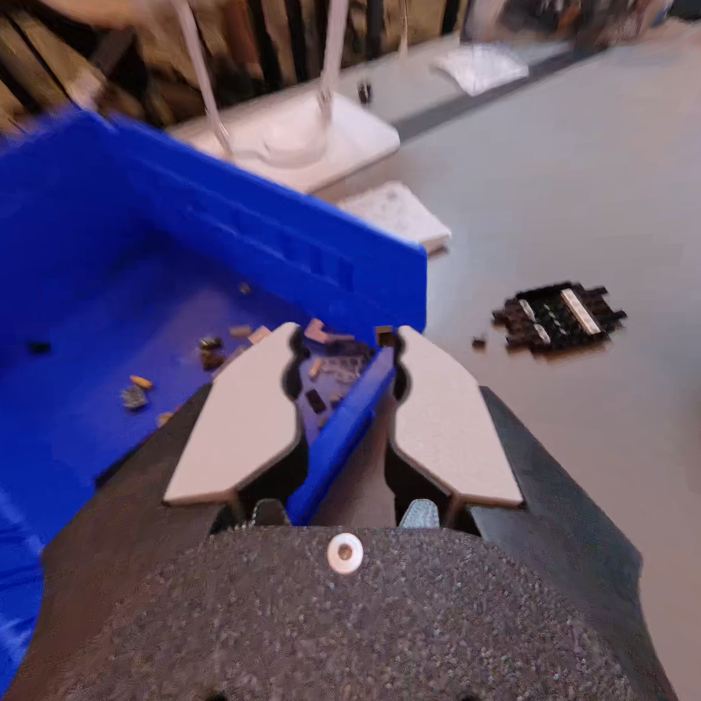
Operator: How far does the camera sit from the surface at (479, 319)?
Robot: 0.239m.
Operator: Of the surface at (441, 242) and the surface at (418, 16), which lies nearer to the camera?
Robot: The surface at (441, 242).
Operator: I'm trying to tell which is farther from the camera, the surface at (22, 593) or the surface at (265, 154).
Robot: The surface at (265, 154).
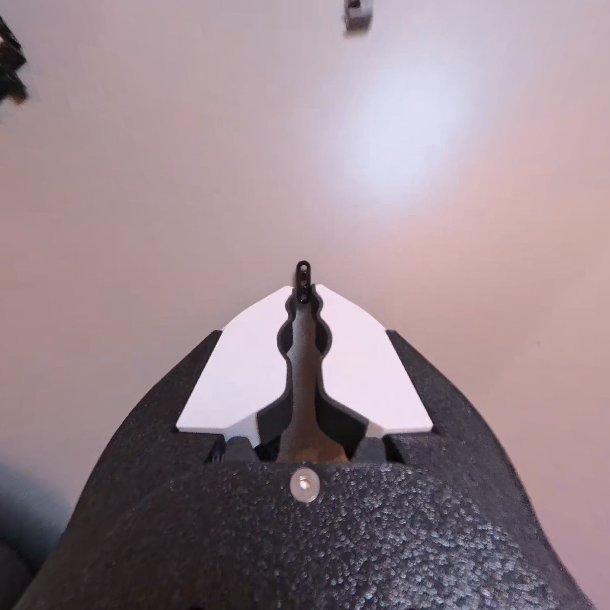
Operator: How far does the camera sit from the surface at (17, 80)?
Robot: 0.142m.
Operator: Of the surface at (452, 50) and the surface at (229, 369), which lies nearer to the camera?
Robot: The surface at (229, 369).
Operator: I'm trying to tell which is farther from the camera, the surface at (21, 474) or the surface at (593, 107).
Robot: The surface at (21, 474).
